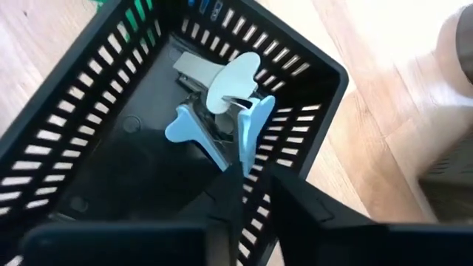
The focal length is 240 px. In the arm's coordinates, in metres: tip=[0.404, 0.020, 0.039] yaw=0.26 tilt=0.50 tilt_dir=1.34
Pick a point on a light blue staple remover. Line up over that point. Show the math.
Light blue staple remover: pixel (250, 131)
Going straight down, the gripper lands at: (232, 167)
Offset right in the image ~ -0.001 m
Offset up in the image ~ 0.020 m
Image right, in the arm's axes = (cos(yaw), sin(yaw)) = (cos(0.26), sin(0.26)) = (0.966, 0.257)
Image up, in the arm's axes = (-sin(yaw), cos(yaw)) = (-0.257, 0.966)
Move = offset right * image right + offset up * image up = -0.001 * (0.966, 0.257) + 0.020 * (-0.257, 0.966) = (-0.006, 0.019) m
Goal = tip + move = (0.404, 0.020) + (-0.006, 0.019) = (0.398, 0.039) m
Length of the move = sqrt((-0.006)**2 + 0.019**2) = 0.01992 m
Lined up before the move (within 0.02 m)? 0.01992 < 0.02, so yes
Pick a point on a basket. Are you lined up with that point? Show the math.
Basket: pixel (74, 126)
Going straight down, the gripper lands at: (232, 167)
Offset right in the image ~ -0.083 m
Offset up in the image ~ 0.021 m
Image right, in the arm's axes = (cos(yaw), sin(yaw)) = (cos(0.26), sin(0.26)) = (0.966, 0.257)
Image up, in the arm's axes = (-sin(yaw), cos(yaw)) = (-0.257, 0.966)
Move = offset right * image right + offset up * image up = -0.083 * (0.966, 0.257) + 0.021 * (-0.257, 0.966) = (-0.086, -0.001) m
Goal = tip + move = (0.404, 0.020) + (-0.086, -0.001) = (0.318, 0.019) m
Length of the move = sqrt((-0.086)**2 + (-0.001)**2) = 0.086 m
Lined up (within 0.02 m)? 0.086 >= 0.02, so no
